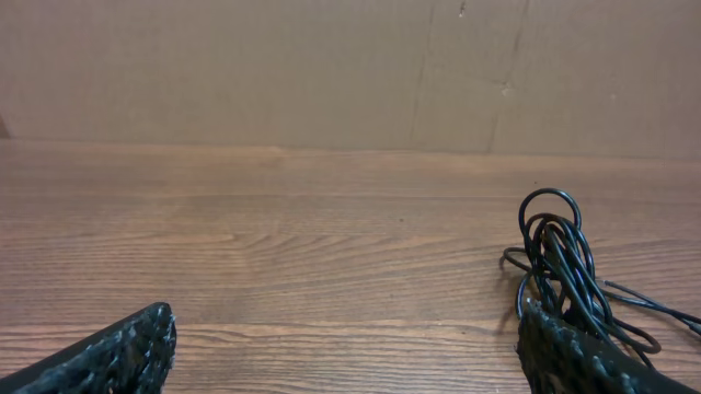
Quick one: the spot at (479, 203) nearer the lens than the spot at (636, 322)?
no
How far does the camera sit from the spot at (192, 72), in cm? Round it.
54
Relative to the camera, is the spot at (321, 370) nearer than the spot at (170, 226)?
yes
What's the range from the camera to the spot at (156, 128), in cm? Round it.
58
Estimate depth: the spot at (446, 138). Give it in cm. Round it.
62
